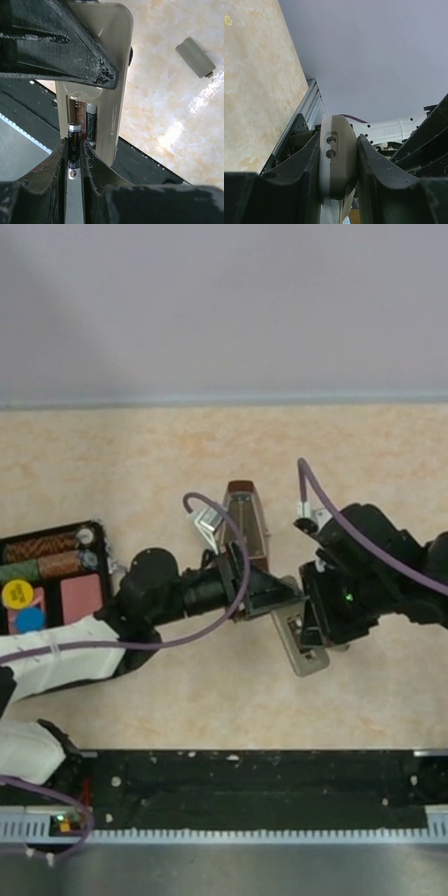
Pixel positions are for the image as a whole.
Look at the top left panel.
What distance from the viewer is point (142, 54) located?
0.323 metres

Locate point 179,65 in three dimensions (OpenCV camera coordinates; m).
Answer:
(0.098, -0.068, 0.317)

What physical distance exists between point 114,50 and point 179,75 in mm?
232

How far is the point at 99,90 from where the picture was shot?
0.419 feet

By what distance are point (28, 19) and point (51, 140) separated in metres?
0.340

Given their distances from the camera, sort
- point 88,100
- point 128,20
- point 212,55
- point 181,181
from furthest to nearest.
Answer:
point 181,181 → point 212,55 → point 88,100 → point 128,20

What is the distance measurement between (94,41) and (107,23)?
0.040 ft

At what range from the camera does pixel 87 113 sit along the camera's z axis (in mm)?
141

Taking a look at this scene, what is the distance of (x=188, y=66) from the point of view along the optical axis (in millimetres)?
315

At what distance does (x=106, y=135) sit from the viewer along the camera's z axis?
0.495ft

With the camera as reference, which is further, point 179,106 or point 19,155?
point 19,155

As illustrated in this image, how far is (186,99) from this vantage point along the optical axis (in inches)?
13.02

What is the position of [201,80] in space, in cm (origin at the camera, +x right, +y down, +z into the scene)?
(12.8, -4.6, 31.7)

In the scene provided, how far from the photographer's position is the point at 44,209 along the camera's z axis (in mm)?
49

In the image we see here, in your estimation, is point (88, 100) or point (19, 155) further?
point (19, 155)

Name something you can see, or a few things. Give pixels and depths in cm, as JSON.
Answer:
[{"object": "table", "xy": [180, 140], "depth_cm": 35.5}, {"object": "remote control", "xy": [115, 107], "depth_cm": 13.7}]

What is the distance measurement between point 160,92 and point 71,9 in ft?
0.847

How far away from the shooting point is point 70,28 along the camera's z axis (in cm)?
9.9
